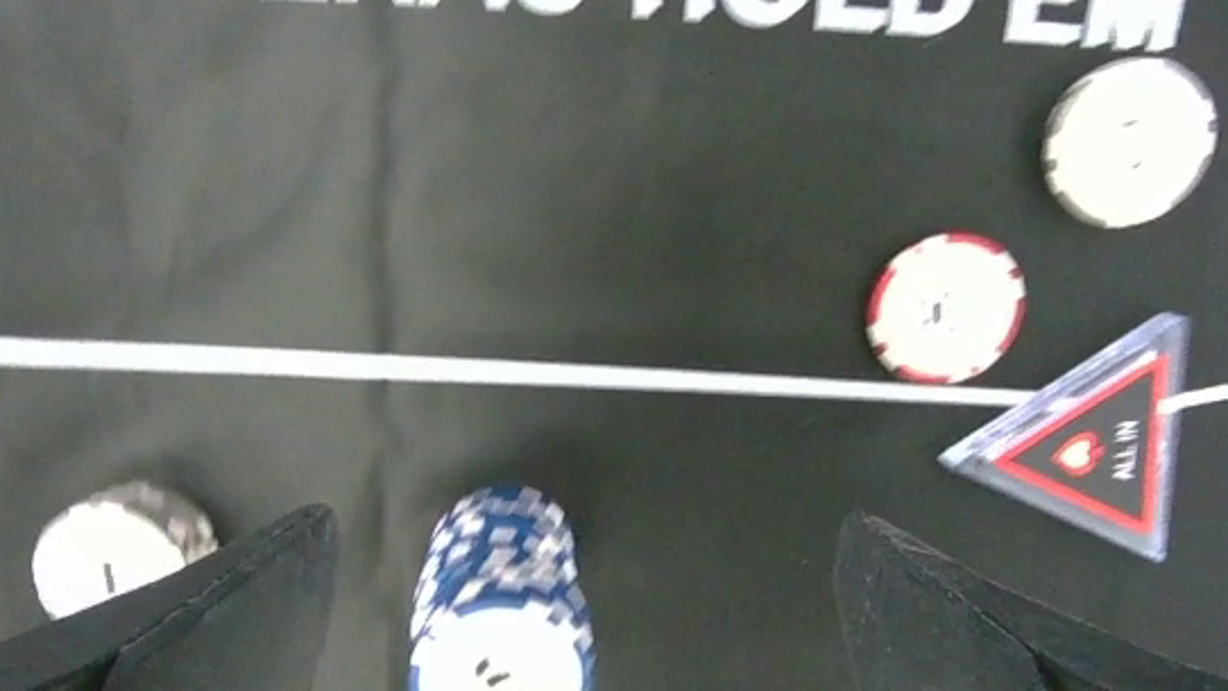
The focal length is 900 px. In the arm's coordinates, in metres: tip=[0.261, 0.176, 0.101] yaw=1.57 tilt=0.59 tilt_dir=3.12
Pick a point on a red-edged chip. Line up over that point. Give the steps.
Red-edged chip: at (950, 300)
Going straight down, the gripper lands at: (586, 384)
Offset right in the picture ≈ 0.096 m
Offset up in the picture ≈ 0.025 m
Picture right, in the arm's axes = (cos(yaw), sin(yaw)) = (cos(1.57), sin(1.57)) = (0.001, 1.000)
Picture up, in the arm's axes = (-sin(yaw), cos(yaw)) = (-1.000, 0.001)
Move = offset right · picture right + offset up · picture up = 0.096 · (0.001, 1.000) + 0.025 · (-1.000, 0.001) = (-0.025, 0.096) m
New position = tip + move = (0.261, 0.176) + (-0.025, 0.096) = (0.236, 0.272) m
Distance to move = √((-0.025)² + 0.096²) = 0.099 m
Already lined up (within 0.02 m)? 0.099 ≥ 0.02, so no
